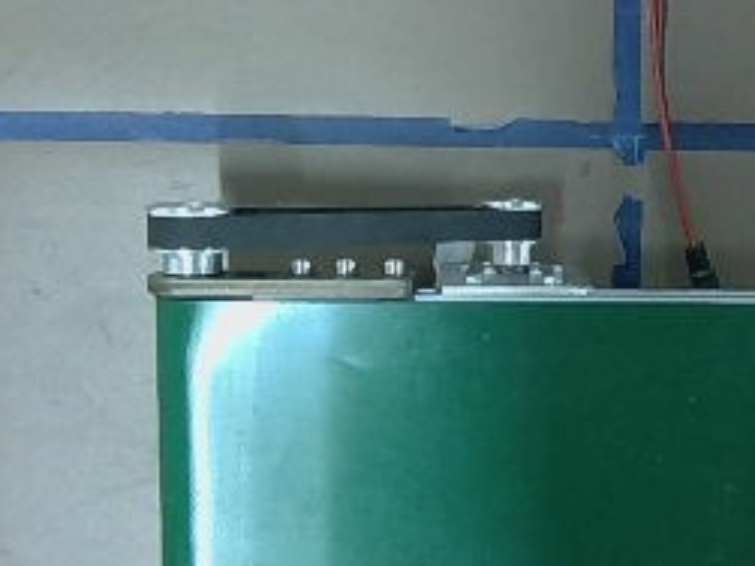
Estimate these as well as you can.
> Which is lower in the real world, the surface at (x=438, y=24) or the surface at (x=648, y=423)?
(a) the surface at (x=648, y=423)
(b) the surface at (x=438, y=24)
b
